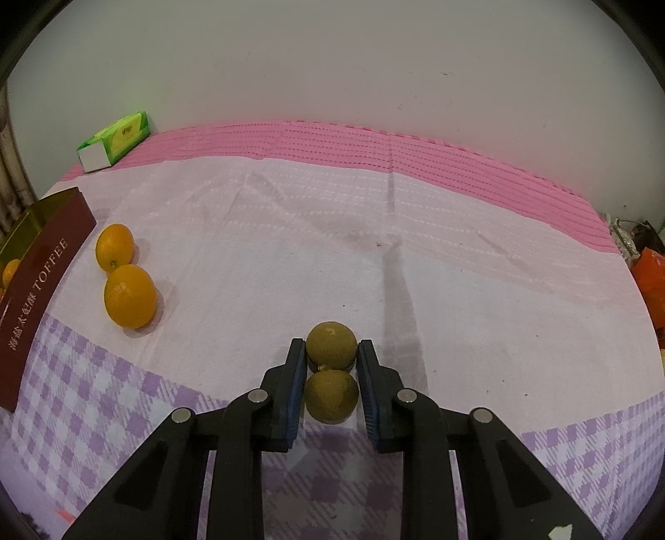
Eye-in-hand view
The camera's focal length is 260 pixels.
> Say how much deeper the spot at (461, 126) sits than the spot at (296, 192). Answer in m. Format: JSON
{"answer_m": 0.090}
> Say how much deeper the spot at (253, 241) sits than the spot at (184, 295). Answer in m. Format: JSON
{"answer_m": 0.032}
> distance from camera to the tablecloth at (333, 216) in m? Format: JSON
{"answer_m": 0.196}
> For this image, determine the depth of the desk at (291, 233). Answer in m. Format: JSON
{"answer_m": 0.182}
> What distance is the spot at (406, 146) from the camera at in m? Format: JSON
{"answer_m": 0.308}
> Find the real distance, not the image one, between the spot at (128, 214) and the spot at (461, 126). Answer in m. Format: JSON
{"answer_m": 0.459}
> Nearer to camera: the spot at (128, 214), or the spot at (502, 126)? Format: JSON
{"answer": "spot at (128, 214)"}
